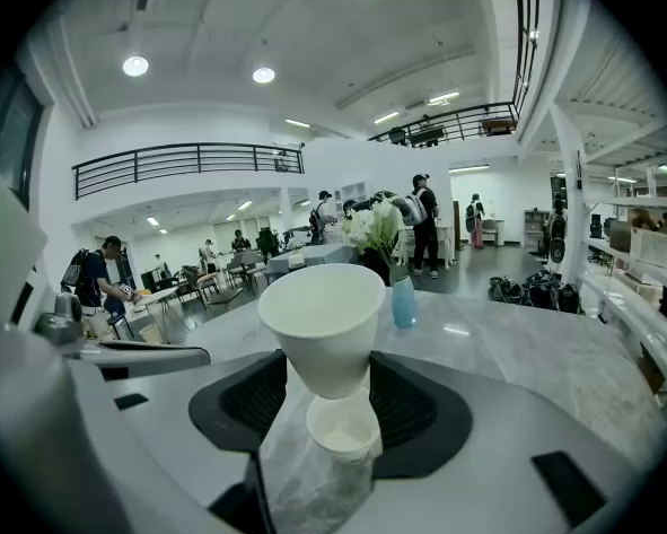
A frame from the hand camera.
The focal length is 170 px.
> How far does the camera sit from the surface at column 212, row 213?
434.2 cm
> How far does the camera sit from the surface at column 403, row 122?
520.9 cm
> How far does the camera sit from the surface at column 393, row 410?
7.5 cm
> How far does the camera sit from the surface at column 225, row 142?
334.0 cm
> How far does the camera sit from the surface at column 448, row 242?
266.1 cm
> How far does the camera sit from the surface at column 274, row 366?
8.9 cm
